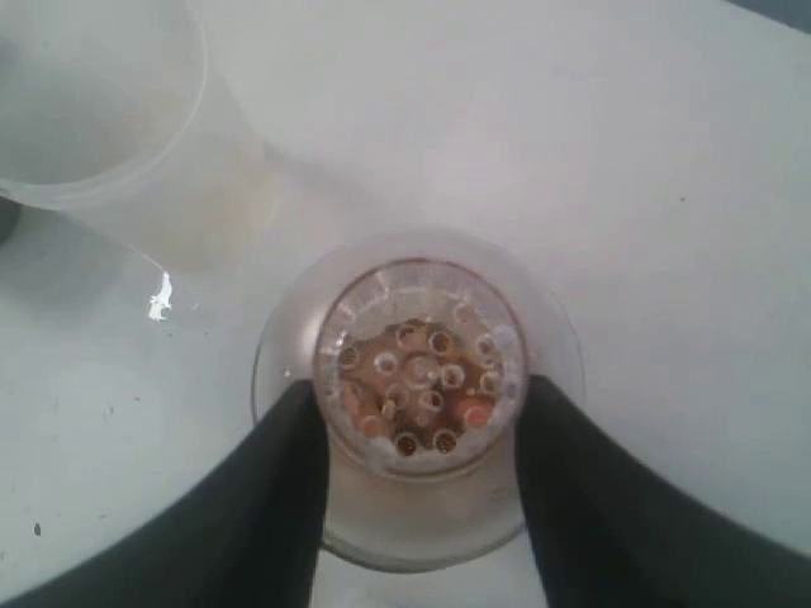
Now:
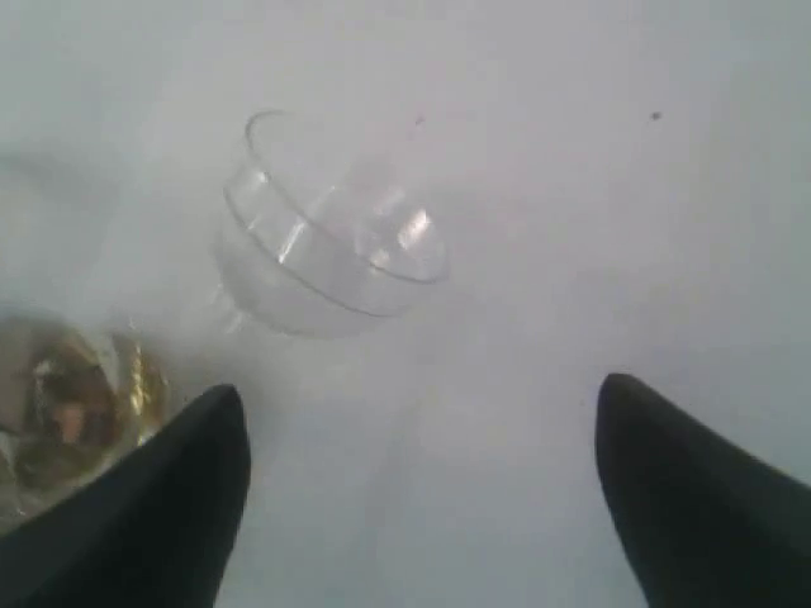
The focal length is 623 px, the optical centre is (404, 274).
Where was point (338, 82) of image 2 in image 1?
[604, 159]
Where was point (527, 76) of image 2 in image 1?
[763, 184]
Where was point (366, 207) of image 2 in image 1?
[631, 268]
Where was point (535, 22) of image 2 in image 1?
[768, 141]
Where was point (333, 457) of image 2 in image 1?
hidden
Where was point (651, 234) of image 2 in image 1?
out of view
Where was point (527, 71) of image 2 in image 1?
[763, 180]
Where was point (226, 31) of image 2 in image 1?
[502, 95]
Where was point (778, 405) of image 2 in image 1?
out of view
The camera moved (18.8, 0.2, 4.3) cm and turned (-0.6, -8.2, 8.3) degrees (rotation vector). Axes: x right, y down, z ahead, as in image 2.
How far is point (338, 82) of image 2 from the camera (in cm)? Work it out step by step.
Same point in image 1: (604, 159)
Lens distortion: small
Without the rotation = (604, 159) rotated by (0.6, 8.2, -8.3) degrees = (687, 109)
Shift in x = 687 - 338 = 349 px
Pixels from centre = 687 - 404 = 283 px
Depth = (focal length × move right - pixels from centre × move ahead) / shift = (623 × 18.8 - 283 × 4.3) / 349 = (11712.4 - 1216.9) / 349 = 10495.5 / 349 = 30.1 cm
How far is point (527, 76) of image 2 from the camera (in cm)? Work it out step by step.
Same point in image 1: (763, 184)
Lens distortion: small
Without the rotation = (763, 184) rotated by (0.6, 8.2, -8.3) degrees = (874, 105)
Shift in x = 874 - 527 = 347 px
Pixels from centre = 874 - 404 = 470 px
Depth = (focal length × move right - pixels from centre × move ahead) / shift = (623 × 18.8 - 470 × 4.3) / 347 = (11712.4 - 2021) / 347 = 9691.4 / 347 = 27.9 cm
